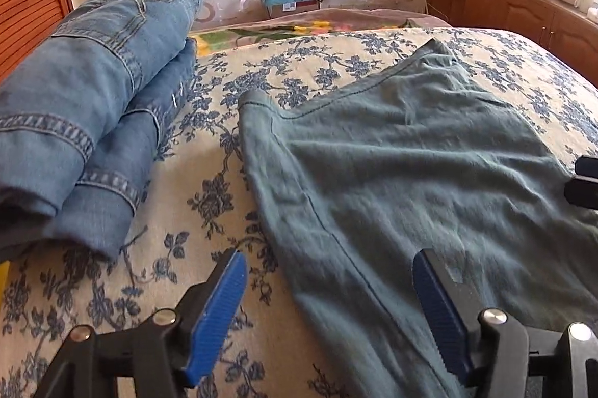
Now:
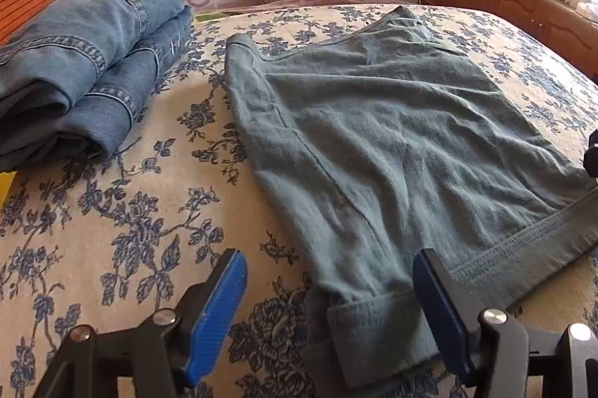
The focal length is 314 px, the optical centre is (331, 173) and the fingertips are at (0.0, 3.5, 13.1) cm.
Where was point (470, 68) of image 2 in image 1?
[519, 127]
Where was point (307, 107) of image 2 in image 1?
[344, 193]
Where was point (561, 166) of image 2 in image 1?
out of view
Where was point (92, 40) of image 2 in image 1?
[72, 117]
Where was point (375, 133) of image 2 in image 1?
[430, 238]
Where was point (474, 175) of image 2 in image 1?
[532, 277]
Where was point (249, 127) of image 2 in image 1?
[280, 234]
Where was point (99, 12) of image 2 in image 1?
[80, 75]
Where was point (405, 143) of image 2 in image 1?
[464, 251]
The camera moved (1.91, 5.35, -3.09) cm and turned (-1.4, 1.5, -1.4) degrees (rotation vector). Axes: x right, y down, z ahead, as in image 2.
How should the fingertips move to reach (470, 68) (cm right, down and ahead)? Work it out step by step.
Same point in image 1: (519, 127)
Lens distortion: too large to triangulate
Depth by eye ≈ 24.3 cm
Right of the camera ≈ 12.1 cm
Down from the camera ≈ -9.1 cm
Offset = (right, down, depth) − fingertips = (12.1, -9.1, 24.3) − (0.0, 3.5, 13.1) = (12.1, -12.6, 11.2) cm
Would the fingertips close on that exact spot? no
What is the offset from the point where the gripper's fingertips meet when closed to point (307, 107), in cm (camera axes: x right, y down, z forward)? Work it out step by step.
Same point in image 1: (344, 193)
Lens distortion: small
Corrected for the turn = (344, 193) rotated by (1.4, -1.5, 1.4) degrees = (335, 186)
Shift in y = 186 − 107 = 79 px
Pixels from centre = 186 − 173 = 13 px
Depth = (focal length × move down − pixels from centre × move ahead) / shift = (314 × 5.35 − 13 × (-3.09)) / 79 = (1679.9 − (-40.17)) / 79 = 1720.07 / 79 = 21.8 cm
Right of the camera = (x − centre x) × depth / focal length = (307 − 331) × 21.8 / 314 = -1.7 cm
Down from the camera = (y − centre y) × depth / focal length = (107 − 173) × 21.8 / 314 = -4.6 cm
Offset = (right, down, depth) − fingertips = (-1.7, -4.6, 21.8) − (0.0, 3.5, 13.1) = (-1.7, -8.1, 8.7) cm
Would the fingertips close on that exact spot? no
